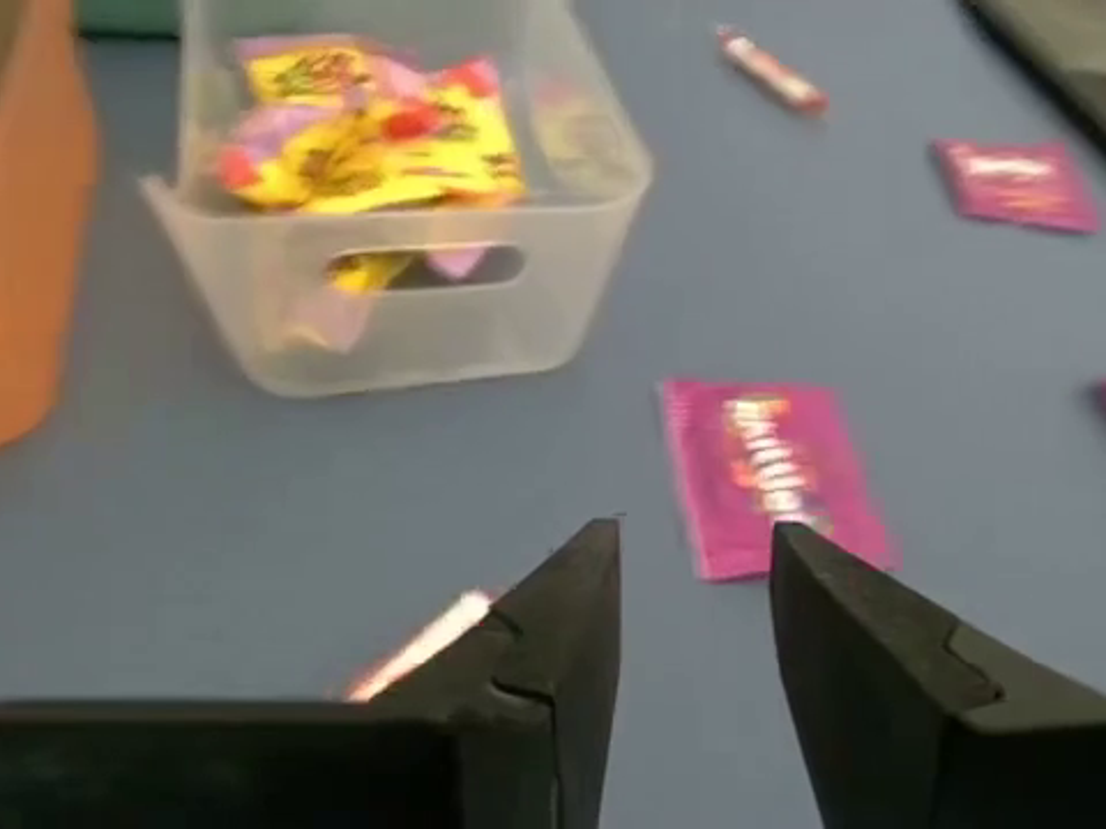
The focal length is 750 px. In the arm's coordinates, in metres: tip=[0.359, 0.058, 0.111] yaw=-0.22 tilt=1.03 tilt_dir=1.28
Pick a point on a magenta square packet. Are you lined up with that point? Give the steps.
Magenta square packet: pixel (1012, 183)
Spot straight below the gripper: (612, 759)
Error right in the picture ≈ 0.225 m
Error up in the picture ≈ 0.321 m
Picture right, in the arm's axes = (cos(yaw), sin(yaw)) = (cos(-0.22), sin(-0.22)) = (0.976, -0.218)
Picture up, in the arm's axes = (-sin(yaw), cos(yaw)) = (0.218, 0.976)
Move = error right × picture right + error up × picture up = 0.225 × (0.976, -0.218) + 0.321 × (0.218, 0.976) = (0.290, 0.264) m
New position = tip + move = (0.359, 0.058) + (0.290, 0.264) = (0.649, 0.322) m
Length of the move = √(0.290² + 0.264²) = 0.392 m
Lined up (within 0.02 m)? 0.392 ≥ 0.02, so no
